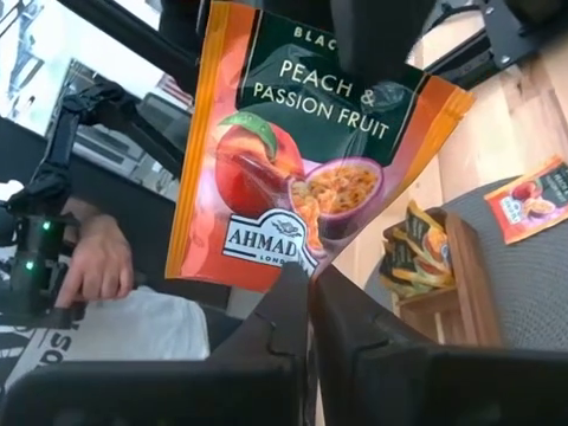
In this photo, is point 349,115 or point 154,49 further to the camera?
point 154,49

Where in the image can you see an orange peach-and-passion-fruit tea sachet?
(295, 155)

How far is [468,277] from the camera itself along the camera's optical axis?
356mm

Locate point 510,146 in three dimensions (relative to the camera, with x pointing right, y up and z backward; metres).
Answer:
(0.250, 0.074, -0.431)

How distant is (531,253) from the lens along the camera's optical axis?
361 mm

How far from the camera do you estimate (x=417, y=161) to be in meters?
0.107

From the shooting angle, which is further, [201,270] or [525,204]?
[525,204]

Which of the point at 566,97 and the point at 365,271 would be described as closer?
the point at 566,97

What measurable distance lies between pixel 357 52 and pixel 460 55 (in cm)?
54.2

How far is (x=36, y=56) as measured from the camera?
347.4 centimetres

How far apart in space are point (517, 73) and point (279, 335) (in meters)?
0.527

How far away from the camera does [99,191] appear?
2.163m

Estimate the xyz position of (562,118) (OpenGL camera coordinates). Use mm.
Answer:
(283, 95, -398)

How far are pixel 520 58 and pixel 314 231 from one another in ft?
1.535

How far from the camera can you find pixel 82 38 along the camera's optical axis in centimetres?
361.2

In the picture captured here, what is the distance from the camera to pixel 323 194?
0.105 metres

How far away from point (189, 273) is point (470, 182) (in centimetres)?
42.1

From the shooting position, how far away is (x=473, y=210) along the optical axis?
429 millimetres
